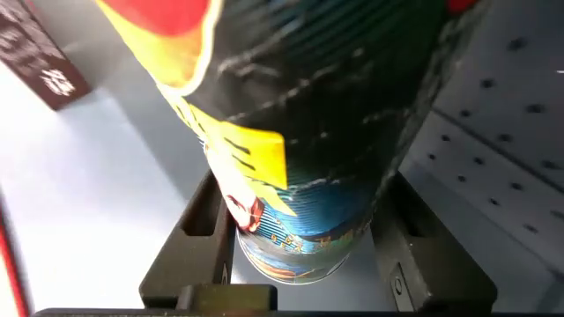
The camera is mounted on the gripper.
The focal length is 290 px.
| which nearer the point at <43, 190> vs the point at <541, 187> | point at <541, 187> |
| sensor-to-point at <80, 175> distance (mm) | 270 |
| the point at <188, 187>-the point at <70, 106> closer to camera | point at <188, 187> |
| the point at <96, 127> depth value (mm) | 302 |
| estimated depth of the point at <23, 113> (mm) | 316 |
| line length the point at <96, 127> to the point at <23, 113> (mm) | 90 |
